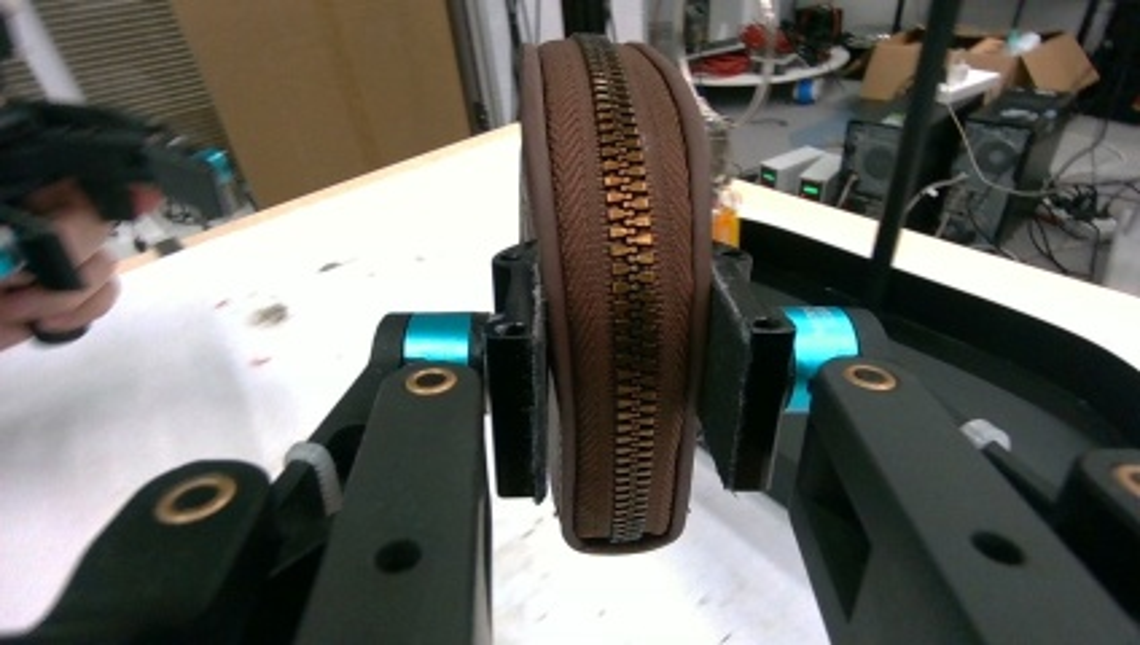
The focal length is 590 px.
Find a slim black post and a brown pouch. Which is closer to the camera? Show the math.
Slim black post: at (928, 60), depth ≈ 24.7 cm
Brown pouch: at (614, 141), depth ≈ 9.6 cm
Compare the depths: 9.6 < 24.7
Answer: brown pouch
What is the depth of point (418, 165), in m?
0.629
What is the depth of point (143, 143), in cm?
24.4
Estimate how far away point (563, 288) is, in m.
0.096
